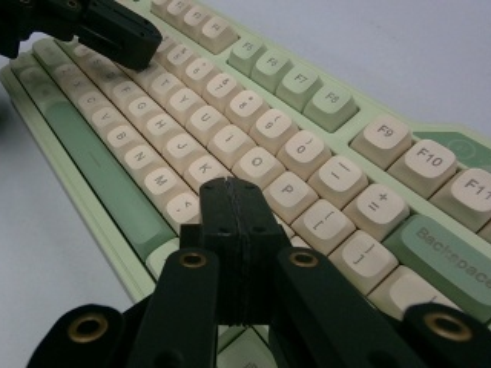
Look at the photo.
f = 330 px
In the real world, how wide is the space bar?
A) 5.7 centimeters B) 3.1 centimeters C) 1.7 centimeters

C

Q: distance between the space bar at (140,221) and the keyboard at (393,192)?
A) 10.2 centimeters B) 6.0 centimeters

A

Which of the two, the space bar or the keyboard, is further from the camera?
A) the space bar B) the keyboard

A

